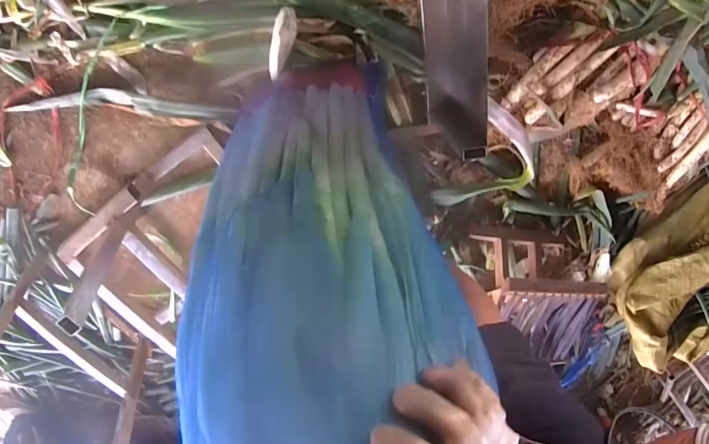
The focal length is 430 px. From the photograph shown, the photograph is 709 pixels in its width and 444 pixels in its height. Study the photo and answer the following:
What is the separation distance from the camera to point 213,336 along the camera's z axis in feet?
1.058

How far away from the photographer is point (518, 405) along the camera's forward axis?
0.421 m

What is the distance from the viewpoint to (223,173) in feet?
1.712

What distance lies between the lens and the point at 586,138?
0.817 meters

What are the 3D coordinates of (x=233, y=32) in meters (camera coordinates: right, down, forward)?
(-0.189, -0.299, 0.615)

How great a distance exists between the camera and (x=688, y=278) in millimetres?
700

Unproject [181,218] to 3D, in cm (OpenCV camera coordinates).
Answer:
(-32.8, -0.7, 77.3)

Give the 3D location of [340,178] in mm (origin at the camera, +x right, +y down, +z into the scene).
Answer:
(-14, -43, 431)

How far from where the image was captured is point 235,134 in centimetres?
59.3

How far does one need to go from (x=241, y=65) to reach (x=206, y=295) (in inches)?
17.05

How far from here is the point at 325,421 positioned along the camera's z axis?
0.846ft

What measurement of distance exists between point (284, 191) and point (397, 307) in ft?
0.584

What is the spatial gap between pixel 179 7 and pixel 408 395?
0.618m

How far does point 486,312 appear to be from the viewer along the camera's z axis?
1.966 feet

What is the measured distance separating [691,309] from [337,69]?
3.141 ft

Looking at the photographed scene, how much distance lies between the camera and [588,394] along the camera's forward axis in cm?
126.4
